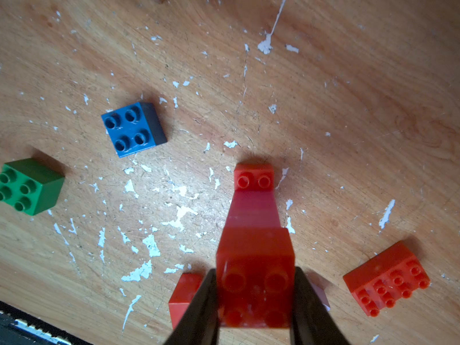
Tell me the distance from the viewpoint to the green brick at (30,185). I need it in inches. Round it. Leave out the unit.
6
Length of the straight line joining the red studded plastic brick at (384,281) and the blue brick at (135,131) (inches)? Round it. Leave out the unit.
9
So how far away from us is the red studded plastic brick at (384,281) in this picture (inches)? Round it. Leave out the unit.
7
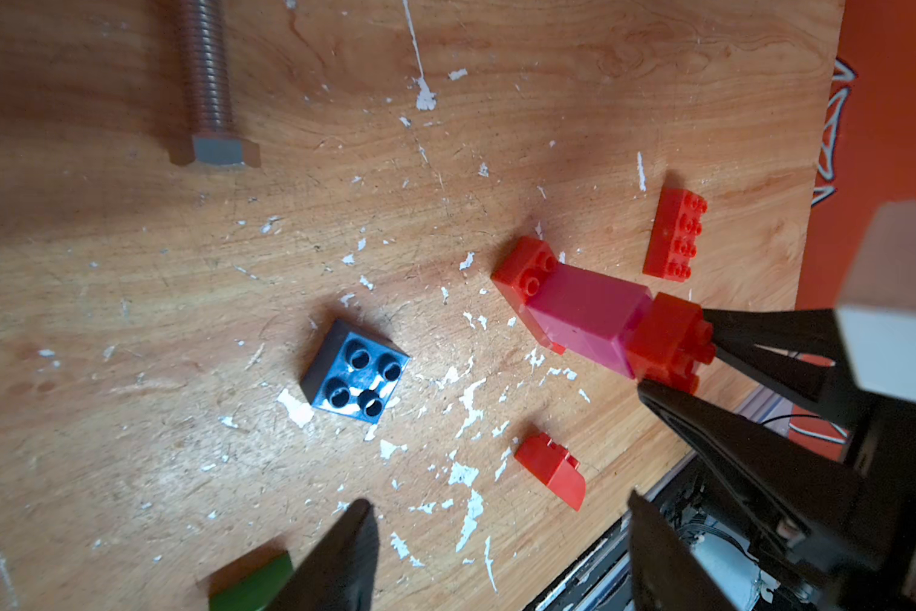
Tell me the distance from the viewpoint to the blue brick at (350,380). I need it in inches. Round it. Leave out the unit.
7
Length of the straight line joining the blue brick at (350,380) and the threaded grey bolt at (220,149) (inches)? Round it. Leave out the unit.
4
So how far away from us is the threaded grey bolt at (220,149) in this picture (inches)? Round it. Leave out the unit.
5
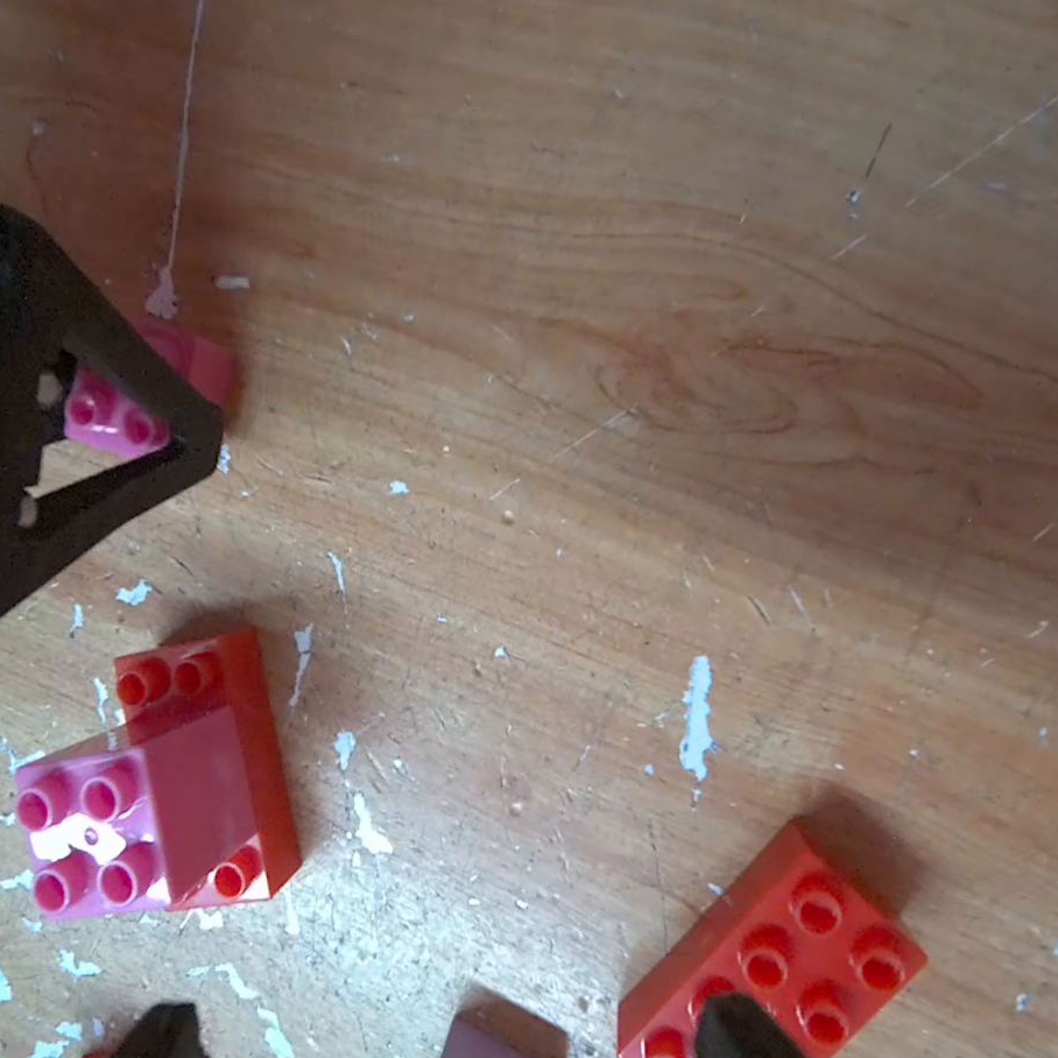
Tell me the distance from the viewpoint to the pink lego brick at (135,819). I need it in inches. Round it. Leave out the unit.
6
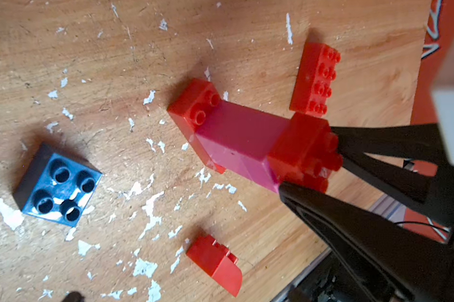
Tell me the distance from the viewpoint to the blue brick at (56,189). I need it in inches. Round it. Leave out the unit.
7
